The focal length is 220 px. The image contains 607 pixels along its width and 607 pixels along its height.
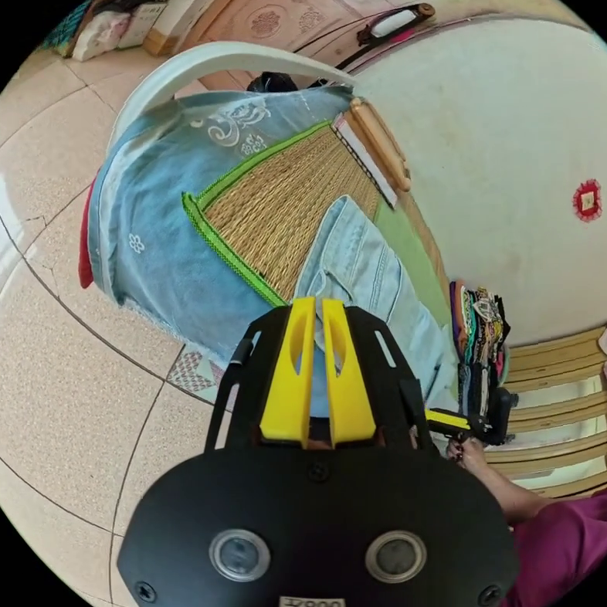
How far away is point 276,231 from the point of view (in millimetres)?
370

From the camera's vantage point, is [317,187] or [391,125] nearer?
[317,187]

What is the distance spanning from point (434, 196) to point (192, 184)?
1597mm

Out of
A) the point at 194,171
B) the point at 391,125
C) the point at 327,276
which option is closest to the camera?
the point at 194,171

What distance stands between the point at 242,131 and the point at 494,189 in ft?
5.180

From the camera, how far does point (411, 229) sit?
1094 mm

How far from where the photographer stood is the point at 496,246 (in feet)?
4.176

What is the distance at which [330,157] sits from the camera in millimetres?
601

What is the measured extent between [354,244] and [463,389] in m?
1.604

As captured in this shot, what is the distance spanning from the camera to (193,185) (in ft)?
0.886

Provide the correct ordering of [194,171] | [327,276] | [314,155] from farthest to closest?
[314,155] > [327,276] > [194,171]

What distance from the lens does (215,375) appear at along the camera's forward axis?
35.79 inches

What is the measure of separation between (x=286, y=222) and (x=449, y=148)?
4.460 feet

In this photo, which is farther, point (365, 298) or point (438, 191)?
point (438, 191)

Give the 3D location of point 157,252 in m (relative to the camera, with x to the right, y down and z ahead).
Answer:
(-0.212, -0.074, 0.273)

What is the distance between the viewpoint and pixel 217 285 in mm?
305

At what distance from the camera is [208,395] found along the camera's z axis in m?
0.887

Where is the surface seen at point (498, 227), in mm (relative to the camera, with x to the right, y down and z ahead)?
(1440, -584, 1154)

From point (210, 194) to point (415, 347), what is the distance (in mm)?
781

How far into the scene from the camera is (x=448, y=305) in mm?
1516

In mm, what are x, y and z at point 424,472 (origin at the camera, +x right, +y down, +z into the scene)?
(32, 46, 42)

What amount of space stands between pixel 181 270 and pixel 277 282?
0.148 m

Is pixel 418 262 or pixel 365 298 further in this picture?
pixel 418 262
